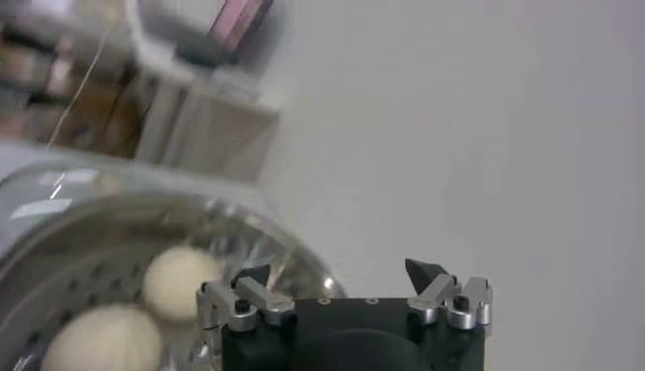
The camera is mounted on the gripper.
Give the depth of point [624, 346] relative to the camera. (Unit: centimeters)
Point [624, 346] sits 34.5 cm from the camera.

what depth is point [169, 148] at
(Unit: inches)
Looking through the camera, point [169, 148] is about 43.6 in away.

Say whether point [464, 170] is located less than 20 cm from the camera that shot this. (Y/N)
N

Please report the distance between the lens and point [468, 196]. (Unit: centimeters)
Relative to the camera, point [468, 196] sits at a depth of 49.4 cm.

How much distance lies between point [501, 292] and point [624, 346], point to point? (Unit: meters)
A straight line from point [501, 292] to point [624, 346] would be 0.126 m long.

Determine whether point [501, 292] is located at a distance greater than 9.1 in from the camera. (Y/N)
Y

